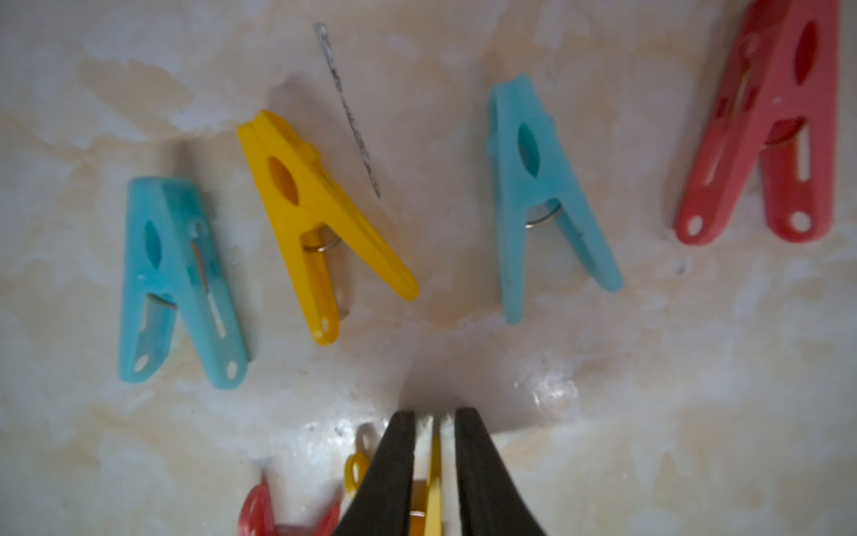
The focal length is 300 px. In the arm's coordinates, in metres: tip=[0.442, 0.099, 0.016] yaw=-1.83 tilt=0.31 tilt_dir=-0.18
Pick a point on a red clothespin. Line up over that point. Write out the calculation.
Red clothespin: at (778, 86)
Going straight down, the gripper lands at: (431, 430)
Offset right in the picture ≈ 0.076 m
Offset up in the picture ≈ 0.093 m
Picture right, in the arm's axes = (cos(yaw), sin(yaw)) = (cos(-1.83), sin(-1.83)) = (-0.256, -0.967)
Picture up, in the arm's axes = (-sin(yaw), cos(yaw)) = (0.967, -0.256)
Move = offset right × picture right + offset up × picture up = 0.076 × (-0.256, -0.967) + 0.093 × (0.967, -0.256) = (0.070, -0.097) m
New position = tip + move = (0.442, 0.099) + (0.070, -0.097) = (0.512, 0.002) m
Length of the move = √(0.070² + (-0.097)²) = 0.120 m
Already lined up (within 0.02 m)? 0.120 ≥ 0.02, so no
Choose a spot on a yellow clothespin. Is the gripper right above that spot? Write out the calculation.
Yellow clothespin: at (308, 203)
Going straight down, the gripper lands at: (431, 430)
Offset right in the picture ≈ -0.030 m
Offset up in the picture ≈ 0.067 m
Picture right, in the arm's axes = (cos(yaw), sin(yaw)) = (cos(-1.83), sin(-1.83)) = (-0.256, -0.967)
Picture up, in the arm's axes = (-sin(yaw), cos(yaw)) = (0.967, -0.256)
Move = offset right × picture right + offset up × picture up = -0.030 × (-0.256, -0.967) + 0.067 × (0.967, -0.256) = (0.072, 0.012) m
New position = tip + move = (0.442, 0.099) + (0.072, 0.012) = (0.514, 0.111) m
Length of the move = √(0.072² + 0.012²) = 0.073 m
Lined up (within 0.02 m)? 0.073 ≥ 0.02, so no
